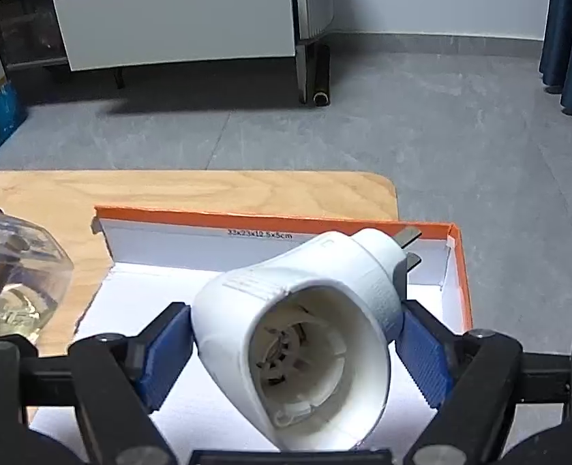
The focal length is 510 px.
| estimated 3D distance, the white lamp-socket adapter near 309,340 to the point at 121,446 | 6.9 cm. |
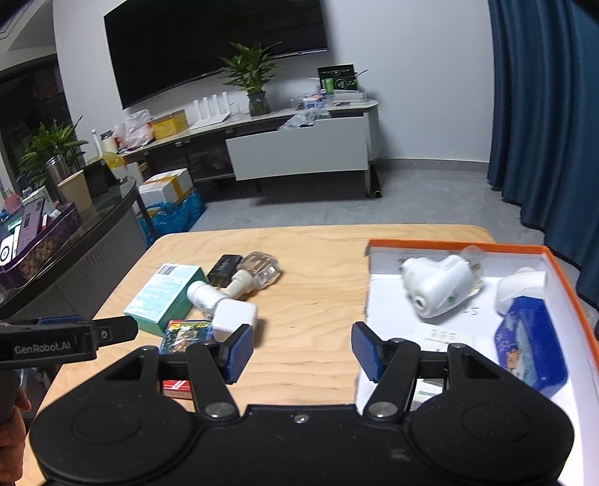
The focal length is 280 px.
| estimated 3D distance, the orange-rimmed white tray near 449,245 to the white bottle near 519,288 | 9.3 cm. |
